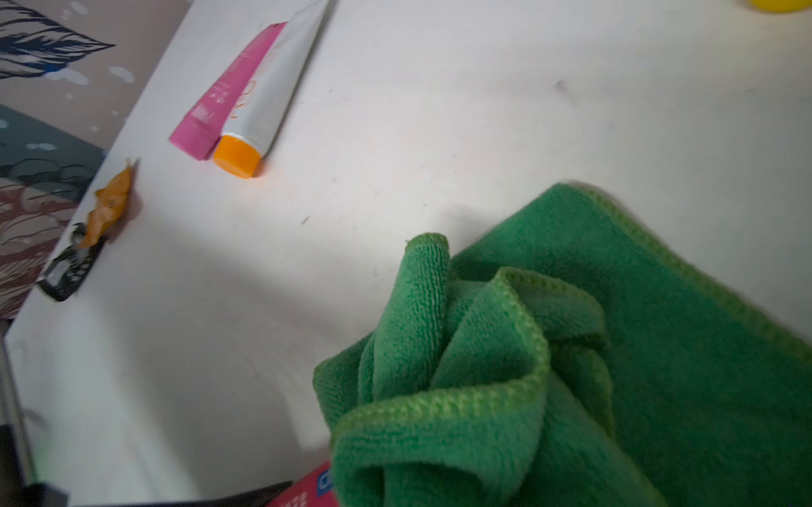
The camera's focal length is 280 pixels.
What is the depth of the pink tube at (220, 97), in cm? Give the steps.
Actual size ≈ 12.4 cm
Opposite edges: (185, 151), (269, 25)
Apparent size = √((269 − 185)² + (151 − 25)²) = 151 px
Depth = focal length × actual size / apparent size = 280 × 12.4 / 151 = 23.0 cm
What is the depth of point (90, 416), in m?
0.246
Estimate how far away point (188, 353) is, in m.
0.196
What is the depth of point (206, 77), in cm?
32.0
